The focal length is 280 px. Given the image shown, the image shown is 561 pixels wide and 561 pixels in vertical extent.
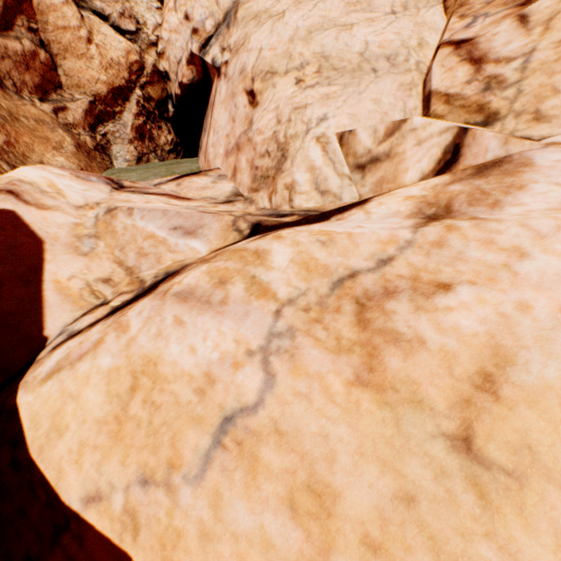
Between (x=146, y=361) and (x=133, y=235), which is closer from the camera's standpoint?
(x=146, y=361)

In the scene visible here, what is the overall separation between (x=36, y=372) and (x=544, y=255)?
5.94 metres

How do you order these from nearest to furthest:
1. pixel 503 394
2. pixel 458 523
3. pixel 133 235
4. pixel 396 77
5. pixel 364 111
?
pixel 458 523 < pixel 503 394 < pixel 133 235 < pixel 364 111 < pixel 396 77

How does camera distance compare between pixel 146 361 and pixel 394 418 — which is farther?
pixel 146 361

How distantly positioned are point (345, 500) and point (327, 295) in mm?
1907

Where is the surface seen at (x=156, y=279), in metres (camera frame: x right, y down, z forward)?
(-2.19, -0.02, 4.95)

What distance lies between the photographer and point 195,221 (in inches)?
244

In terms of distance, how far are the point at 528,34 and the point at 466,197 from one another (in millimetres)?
4769

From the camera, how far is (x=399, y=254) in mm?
3230

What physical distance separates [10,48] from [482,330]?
16913 mm

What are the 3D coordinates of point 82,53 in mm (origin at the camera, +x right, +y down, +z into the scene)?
(-8588, -9845, 12188)

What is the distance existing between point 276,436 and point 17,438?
2.96 meters

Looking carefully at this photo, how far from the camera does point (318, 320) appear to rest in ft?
10.5

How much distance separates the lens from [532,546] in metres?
1.85

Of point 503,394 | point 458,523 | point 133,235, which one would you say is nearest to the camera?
point 458,523

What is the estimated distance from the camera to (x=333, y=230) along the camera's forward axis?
4137 mm

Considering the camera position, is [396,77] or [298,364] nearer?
[298,364]

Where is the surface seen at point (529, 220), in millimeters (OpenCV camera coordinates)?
(2519, -609, 2844)

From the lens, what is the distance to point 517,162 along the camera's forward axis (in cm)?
397

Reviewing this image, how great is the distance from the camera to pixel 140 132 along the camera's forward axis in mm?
15305

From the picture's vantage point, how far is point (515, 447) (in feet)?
6.66

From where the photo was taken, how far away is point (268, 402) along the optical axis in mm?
2758

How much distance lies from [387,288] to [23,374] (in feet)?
16.0
